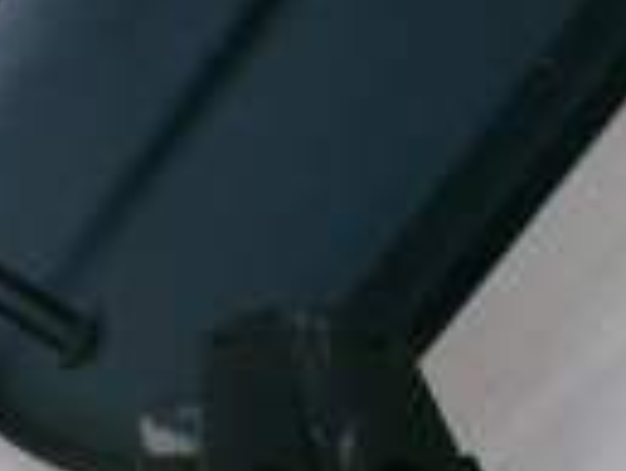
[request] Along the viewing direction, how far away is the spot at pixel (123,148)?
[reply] 11.5 inches.
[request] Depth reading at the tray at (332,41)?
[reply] 11.8 inches.
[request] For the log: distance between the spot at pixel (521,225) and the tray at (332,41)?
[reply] 3.0 inches.
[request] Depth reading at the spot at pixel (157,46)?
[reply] 11.5 inches.
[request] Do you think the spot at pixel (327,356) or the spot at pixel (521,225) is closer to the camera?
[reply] The spot at pixel (327,356).
